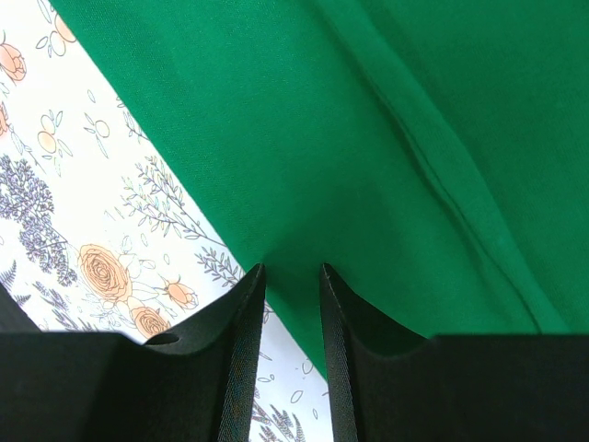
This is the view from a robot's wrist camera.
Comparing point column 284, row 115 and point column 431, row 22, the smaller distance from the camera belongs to point column 431, row 22.
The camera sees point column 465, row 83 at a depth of 10.6 cm.
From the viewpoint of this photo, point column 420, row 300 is 13.6 cm away.
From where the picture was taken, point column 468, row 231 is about 12.1 cm away.
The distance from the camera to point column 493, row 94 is 10.5 cm.
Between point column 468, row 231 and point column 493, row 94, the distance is 4.3 cm.
